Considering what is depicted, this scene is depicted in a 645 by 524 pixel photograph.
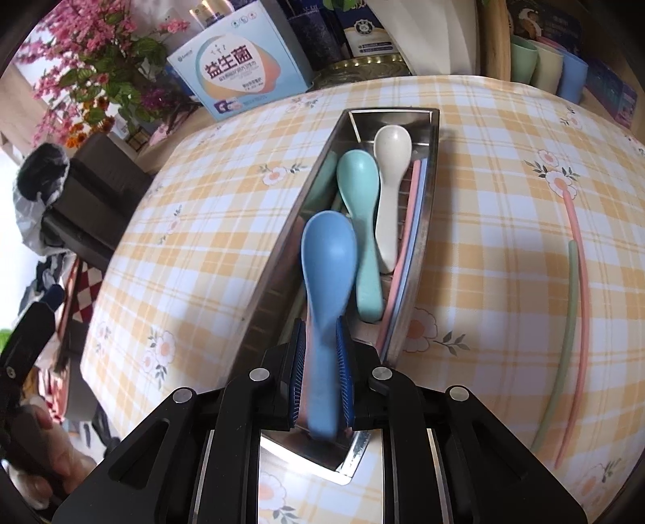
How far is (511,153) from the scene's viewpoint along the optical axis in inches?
6.81

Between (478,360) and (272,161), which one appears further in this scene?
(272,161)

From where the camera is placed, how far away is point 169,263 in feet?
0.90

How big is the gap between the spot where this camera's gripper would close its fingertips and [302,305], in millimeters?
56

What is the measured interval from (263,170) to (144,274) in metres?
0.22

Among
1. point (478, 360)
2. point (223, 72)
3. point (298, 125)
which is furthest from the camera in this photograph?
point (223, 72)

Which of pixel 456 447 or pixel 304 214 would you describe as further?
pixel 304 214

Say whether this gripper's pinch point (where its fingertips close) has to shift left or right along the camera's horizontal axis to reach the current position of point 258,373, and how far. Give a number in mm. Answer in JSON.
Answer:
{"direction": "left", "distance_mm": 21}

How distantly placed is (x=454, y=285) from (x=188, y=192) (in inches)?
14.55

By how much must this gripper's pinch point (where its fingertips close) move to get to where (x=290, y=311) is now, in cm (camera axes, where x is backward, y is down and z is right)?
(-5.5, -0.4, -2.1)

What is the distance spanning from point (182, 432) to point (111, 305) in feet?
1.31

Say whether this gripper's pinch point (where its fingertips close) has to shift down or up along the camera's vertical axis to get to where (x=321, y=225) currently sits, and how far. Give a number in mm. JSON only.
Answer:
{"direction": "up", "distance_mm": 66}

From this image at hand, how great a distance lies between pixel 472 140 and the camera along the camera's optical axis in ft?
0.64

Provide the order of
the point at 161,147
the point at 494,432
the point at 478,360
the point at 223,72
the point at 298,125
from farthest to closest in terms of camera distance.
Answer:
1. the point at 161,147
2. the point at 223,72
3. the point at 298,125
4. the point at 478,360
5. the point at 494,432

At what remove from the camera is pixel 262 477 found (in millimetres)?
133

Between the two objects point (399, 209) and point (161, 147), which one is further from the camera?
point (161, 147)

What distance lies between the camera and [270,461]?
13.8 centimetres

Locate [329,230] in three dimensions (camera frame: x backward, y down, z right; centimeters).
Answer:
(-16.9, -2.6, 0.8)

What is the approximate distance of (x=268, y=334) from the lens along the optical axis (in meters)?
0.17

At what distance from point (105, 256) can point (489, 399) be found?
843 mm

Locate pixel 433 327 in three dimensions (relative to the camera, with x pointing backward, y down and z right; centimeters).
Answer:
(-14.5, 3.8, 7.4)

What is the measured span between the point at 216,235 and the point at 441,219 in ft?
0.74

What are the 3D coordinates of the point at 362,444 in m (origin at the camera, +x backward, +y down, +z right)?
(-0.096, 0.084, 0.021)

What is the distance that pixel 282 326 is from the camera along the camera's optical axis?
17.8 centimetres

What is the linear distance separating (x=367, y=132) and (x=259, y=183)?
13.3 centimetres

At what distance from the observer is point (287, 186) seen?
25.1 centimetres

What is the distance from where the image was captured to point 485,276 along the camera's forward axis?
144 millimetres
